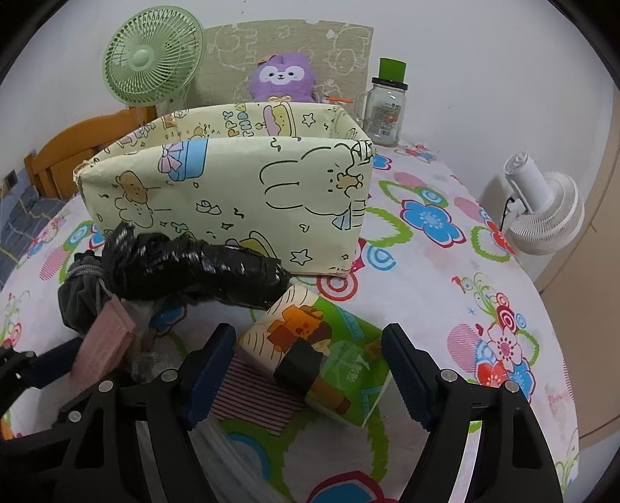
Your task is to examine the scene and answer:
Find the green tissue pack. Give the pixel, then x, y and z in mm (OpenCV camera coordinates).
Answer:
[322,356], at (7, 43, 106)

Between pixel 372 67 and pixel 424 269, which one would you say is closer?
pixel 424 269

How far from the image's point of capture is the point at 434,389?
6.4cm

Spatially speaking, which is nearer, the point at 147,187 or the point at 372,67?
the point at 147,187

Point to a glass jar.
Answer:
[386, 108]

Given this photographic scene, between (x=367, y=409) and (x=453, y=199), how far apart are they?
1.023ft

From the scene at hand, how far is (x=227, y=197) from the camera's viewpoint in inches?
4.60

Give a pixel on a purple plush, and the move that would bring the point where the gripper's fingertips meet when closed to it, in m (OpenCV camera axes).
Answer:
(281, 77), offset (-0.054, -0.407, 0.234)

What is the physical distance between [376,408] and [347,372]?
35 millimetres

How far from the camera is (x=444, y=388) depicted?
0.062 m

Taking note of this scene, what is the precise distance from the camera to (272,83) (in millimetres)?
365

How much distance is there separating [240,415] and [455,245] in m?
0.237

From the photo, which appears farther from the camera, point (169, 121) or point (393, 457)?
point (169, 121)

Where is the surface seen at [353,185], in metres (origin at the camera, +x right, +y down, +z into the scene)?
(0.023, -0.040, 0.115)

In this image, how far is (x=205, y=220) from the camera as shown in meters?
0.128

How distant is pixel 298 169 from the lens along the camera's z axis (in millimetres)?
107

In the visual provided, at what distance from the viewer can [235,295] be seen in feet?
0.427

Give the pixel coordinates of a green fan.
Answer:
(149,58)

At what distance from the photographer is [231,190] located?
0.371 feet

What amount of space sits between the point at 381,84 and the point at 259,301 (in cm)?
43.9

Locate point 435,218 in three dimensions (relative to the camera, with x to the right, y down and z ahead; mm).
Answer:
(145, -53, 242)

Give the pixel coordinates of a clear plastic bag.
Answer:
[223,452]
